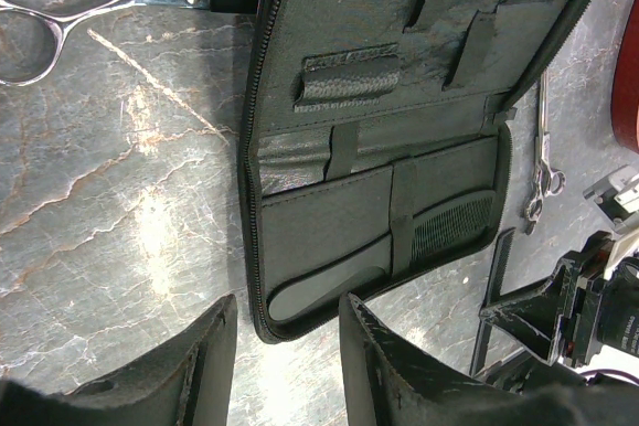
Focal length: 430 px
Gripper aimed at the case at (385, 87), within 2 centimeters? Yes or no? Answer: no
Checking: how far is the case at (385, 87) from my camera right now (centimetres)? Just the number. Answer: 20.5
